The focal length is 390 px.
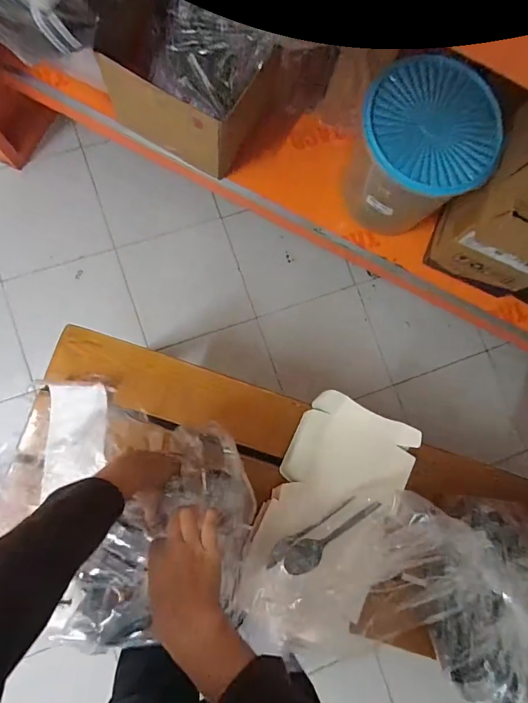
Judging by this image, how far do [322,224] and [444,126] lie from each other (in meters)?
0.409

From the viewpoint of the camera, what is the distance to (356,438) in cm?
61.0

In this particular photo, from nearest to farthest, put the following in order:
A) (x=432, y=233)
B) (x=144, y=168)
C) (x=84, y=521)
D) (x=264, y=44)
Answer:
(x=84, y=521) < (x=264, y=44) < (x=432, y=233) < (x=144, y=168)

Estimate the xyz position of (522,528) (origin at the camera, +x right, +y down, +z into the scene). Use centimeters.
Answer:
(36.1, 24.8, 54.9)

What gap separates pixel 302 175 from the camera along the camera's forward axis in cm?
102.4

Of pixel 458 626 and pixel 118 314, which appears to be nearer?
pixel 458 626

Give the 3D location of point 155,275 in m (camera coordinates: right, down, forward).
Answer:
(-0.305, -0.216, 1.108)

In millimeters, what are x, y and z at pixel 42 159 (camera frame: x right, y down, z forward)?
(-622, -539, 1102)

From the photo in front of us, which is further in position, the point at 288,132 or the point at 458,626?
the point at 288,132

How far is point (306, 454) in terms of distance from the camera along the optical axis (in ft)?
1.973

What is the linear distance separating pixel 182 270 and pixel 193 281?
4.4 cm

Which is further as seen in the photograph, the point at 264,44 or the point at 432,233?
the point at 432,233

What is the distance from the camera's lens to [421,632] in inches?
22.10

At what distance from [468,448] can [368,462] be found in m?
0.710

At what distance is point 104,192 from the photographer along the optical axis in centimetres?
105.0

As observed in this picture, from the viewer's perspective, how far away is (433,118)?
0.726 m

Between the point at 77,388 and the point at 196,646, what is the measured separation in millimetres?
326

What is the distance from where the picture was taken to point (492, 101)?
0.716 m

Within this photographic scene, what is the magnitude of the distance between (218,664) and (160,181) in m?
1.052

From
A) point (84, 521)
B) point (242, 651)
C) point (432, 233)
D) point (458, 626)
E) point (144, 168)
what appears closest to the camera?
point (242, 651)

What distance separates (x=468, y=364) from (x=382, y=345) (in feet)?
0.865

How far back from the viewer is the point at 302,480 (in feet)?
1.951

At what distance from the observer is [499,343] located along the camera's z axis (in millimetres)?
1150
